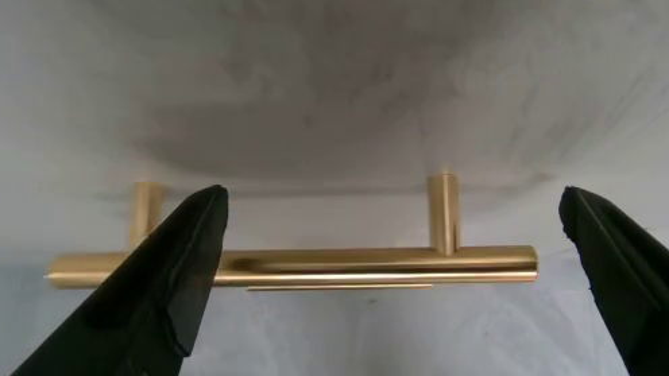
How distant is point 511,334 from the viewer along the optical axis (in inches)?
19.82

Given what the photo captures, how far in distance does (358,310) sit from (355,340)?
0.035 m

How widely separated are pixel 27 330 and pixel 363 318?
1.354 ft

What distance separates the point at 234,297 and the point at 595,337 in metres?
0.436

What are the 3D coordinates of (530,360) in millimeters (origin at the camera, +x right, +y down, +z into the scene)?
(231, 203, 494)

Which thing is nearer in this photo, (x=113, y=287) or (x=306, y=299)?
(x=113, y=287)

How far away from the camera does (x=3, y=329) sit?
22.13 inches

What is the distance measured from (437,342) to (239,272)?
422mm

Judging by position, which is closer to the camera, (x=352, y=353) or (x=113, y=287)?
(x=113, y=287)

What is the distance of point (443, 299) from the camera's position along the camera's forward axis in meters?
0.521

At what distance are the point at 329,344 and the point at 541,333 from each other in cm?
25.2

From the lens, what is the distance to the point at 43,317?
1.840 ft

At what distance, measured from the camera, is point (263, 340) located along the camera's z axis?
0.527 meters

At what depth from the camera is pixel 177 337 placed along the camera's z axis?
9.6 centimetres

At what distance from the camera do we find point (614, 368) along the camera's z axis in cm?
48.2

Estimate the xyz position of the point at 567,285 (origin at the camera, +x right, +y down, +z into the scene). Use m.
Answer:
(0.284, 0.118, 0.513)

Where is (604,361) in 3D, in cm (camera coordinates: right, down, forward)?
(31.7, 20.4, 48.6)

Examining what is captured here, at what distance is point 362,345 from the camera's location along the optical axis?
515mm

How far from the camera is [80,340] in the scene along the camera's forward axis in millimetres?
81

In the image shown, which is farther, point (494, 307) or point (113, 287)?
point (494, 307)
